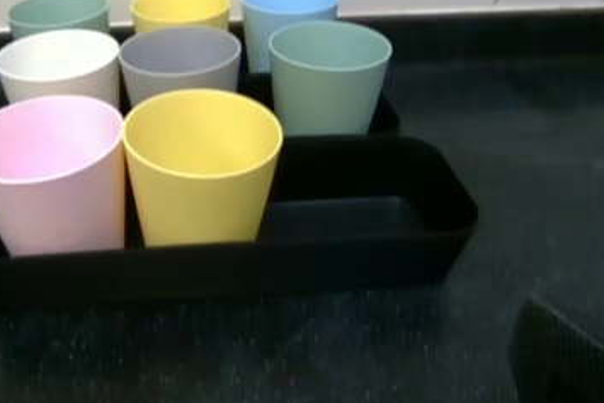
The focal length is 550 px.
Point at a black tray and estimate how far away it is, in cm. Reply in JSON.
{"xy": [371, 215], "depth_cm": 35.4}
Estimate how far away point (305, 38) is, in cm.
40.3
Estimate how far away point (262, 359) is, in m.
0.268
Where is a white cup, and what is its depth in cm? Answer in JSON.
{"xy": [60, 62], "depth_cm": 37.9}
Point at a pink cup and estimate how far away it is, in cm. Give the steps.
Position in the image: (41, 148)
Edges: (39, 98), (45, 252)
Size in pixels = √((45 - 39)² + (252 - 98)²) = 154 px
Real size ≈ 8.3 cm
Depth = focal length · real size / size in pixels = 550 · 8.3 / 154 = 29.6 cm
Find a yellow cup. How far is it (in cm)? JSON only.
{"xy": [201, 131], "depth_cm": 31.2}
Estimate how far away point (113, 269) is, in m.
0.276
